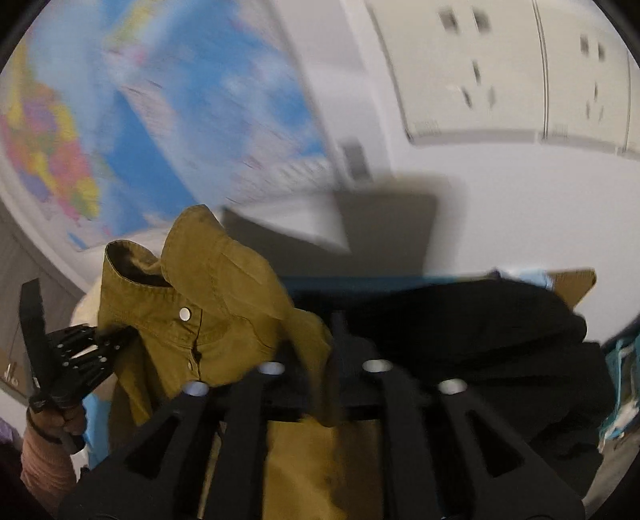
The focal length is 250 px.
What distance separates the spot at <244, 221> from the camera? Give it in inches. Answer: 9.2
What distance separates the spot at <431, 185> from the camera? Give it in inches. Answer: 6.1
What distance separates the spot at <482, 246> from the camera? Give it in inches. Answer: 7.3
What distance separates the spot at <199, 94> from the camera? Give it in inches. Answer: 5.0
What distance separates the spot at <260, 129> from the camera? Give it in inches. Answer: 5.9
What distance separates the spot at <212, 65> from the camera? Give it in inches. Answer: 4.3
